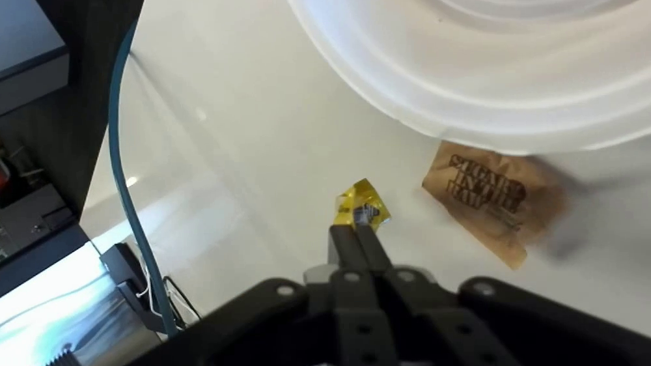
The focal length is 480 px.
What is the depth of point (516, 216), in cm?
20.9
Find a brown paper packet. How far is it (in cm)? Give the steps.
Location: (498, 193)
Endpoints: (441, 143), (545, 233)
Size in the image = sqrt((545 - 441)**2 + (233 - 143)**2) = 138 px
Real size ~ 5.9 cm
Depth = focal length * real size / size in the image = 480 * 5.9 / 138 = 20.5 cm
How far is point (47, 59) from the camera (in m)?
2.30
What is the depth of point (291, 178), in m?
0.35
